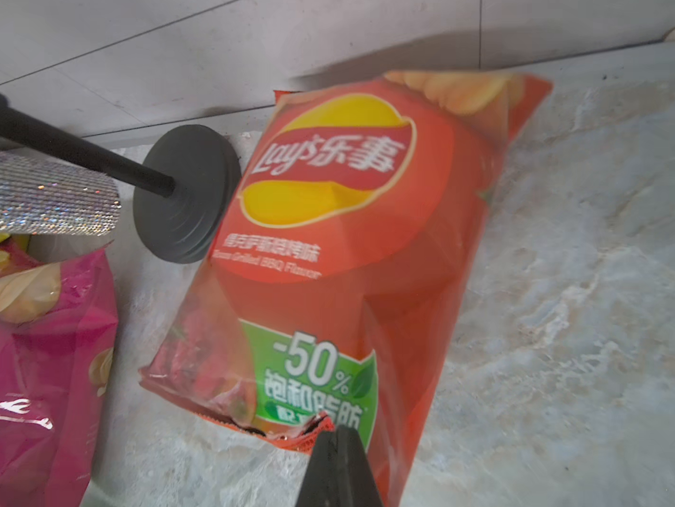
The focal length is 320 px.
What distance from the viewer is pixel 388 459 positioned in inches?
3.82

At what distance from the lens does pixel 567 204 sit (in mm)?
172

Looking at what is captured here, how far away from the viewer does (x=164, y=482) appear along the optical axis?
261 mm

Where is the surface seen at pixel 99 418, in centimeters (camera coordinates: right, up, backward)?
(-21.6, -13.9, -28.7)

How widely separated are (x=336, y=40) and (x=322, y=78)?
0.128ft

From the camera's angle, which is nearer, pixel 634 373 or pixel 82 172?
pixel 634 373

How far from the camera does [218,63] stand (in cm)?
23.8

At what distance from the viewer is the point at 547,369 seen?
0.17 m

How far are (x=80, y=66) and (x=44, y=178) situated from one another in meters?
0.14

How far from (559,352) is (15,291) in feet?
1.21

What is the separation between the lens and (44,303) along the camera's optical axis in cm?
24.1

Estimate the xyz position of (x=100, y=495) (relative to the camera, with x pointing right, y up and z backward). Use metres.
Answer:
(-0.220, -0.209, -0.291)

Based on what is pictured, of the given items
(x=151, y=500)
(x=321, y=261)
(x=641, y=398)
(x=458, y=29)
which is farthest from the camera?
(x=151, y=500)

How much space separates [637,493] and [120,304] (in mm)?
395

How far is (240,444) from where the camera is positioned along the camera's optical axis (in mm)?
236

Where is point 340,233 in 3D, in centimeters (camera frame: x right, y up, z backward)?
(0.1, 0.6, -11.3)

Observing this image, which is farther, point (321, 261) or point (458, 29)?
point (458, 29)

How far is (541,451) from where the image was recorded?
0.16m

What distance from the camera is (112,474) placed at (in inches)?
11.35

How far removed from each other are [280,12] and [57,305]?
255 mm

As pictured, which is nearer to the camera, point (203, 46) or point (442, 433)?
point (442, 433)

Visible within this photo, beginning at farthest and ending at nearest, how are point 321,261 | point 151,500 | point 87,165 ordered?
point 151,500 > point 87,165 > point 321,261

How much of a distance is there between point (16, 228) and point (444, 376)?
0.807 feet
